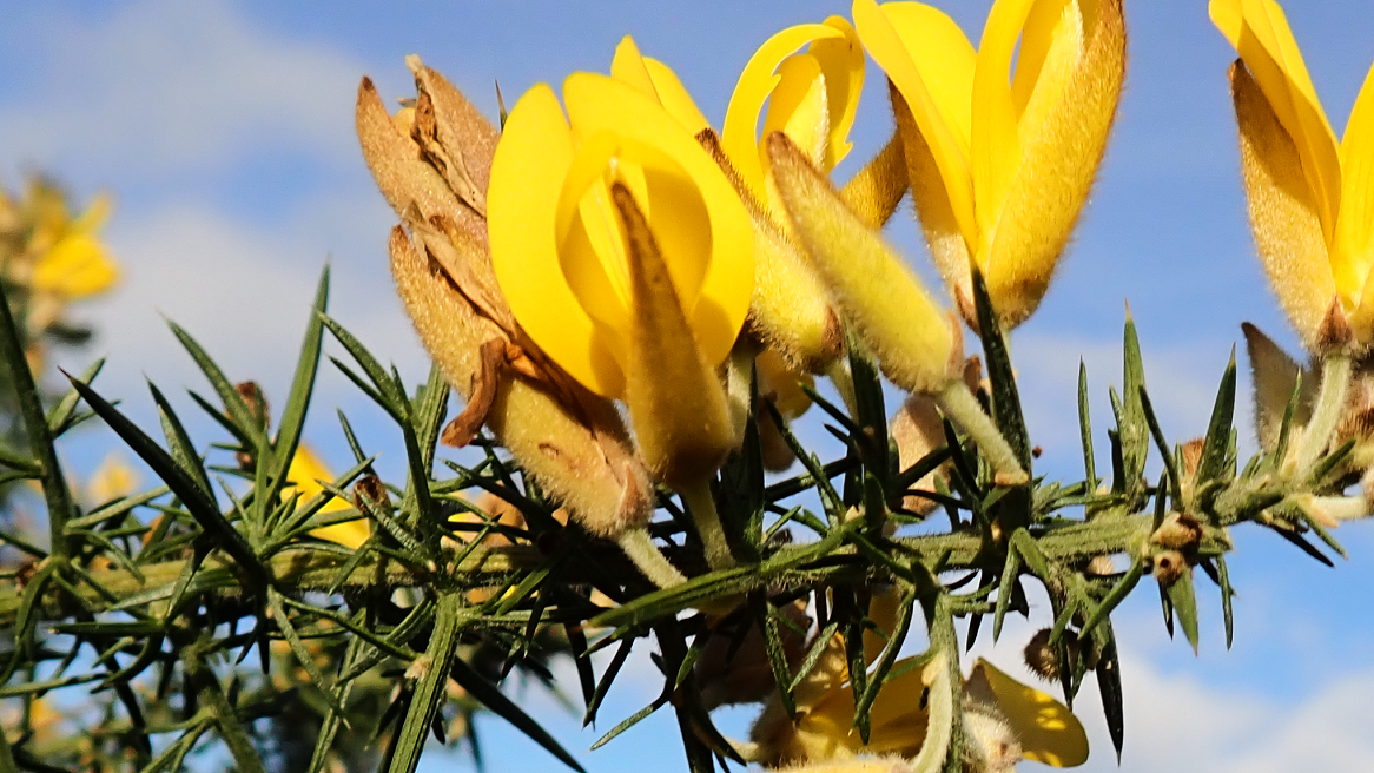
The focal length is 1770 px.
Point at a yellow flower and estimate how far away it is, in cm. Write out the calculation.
Pixel: (628, 255)
Edge pixels: (569, 78), (695, 481)
Size in the image = sqrt((695 - 569)**2 + (481 - 78)**2) = 422 px
Real size ~ 1.7 cm
Distance from the camera = focal length * real size / size in the image = 1770 * 1.7 / 422 = 7.1 cm
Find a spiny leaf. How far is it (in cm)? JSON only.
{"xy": [21, 381], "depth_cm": 8.3}
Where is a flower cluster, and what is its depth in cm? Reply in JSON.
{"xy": [803, 290], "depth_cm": 7.7}
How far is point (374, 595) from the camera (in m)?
0.086
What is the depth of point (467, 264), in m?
0.077
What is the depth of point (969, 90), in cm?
8.2
